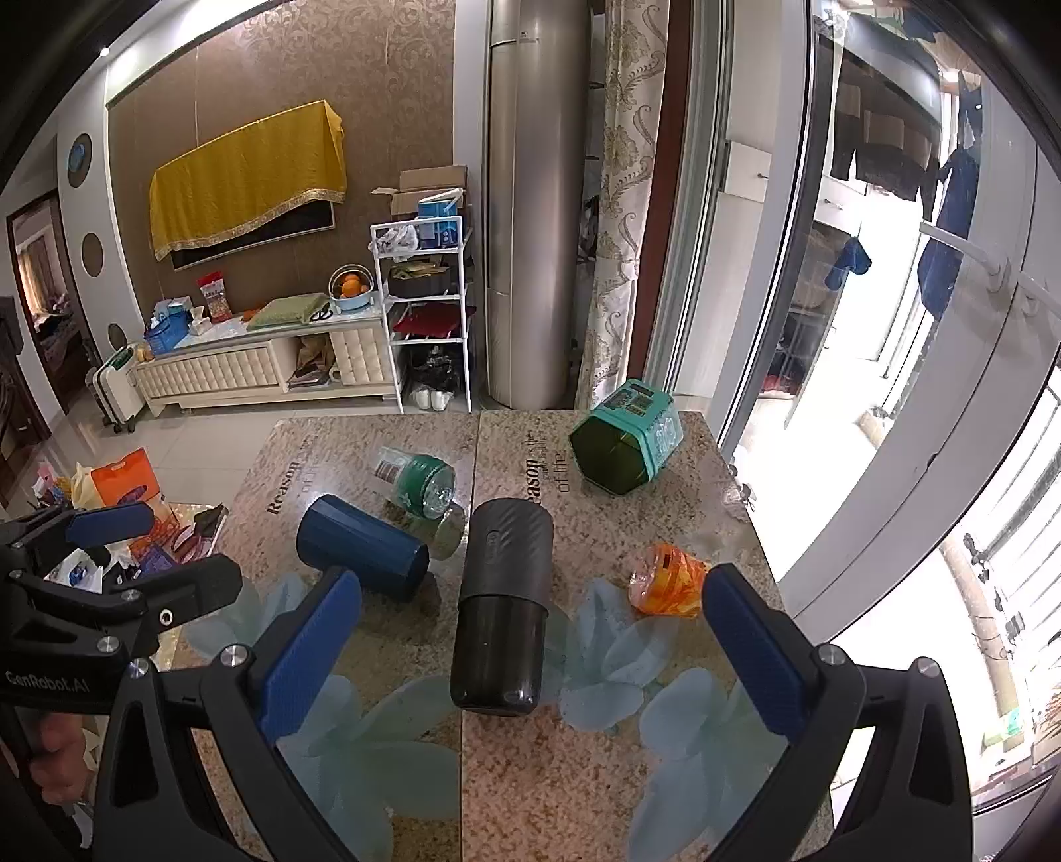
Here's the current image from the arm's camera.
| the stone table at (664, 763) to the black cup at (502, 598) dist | 20 centimeters. |
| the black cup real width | 7 centimeters. |
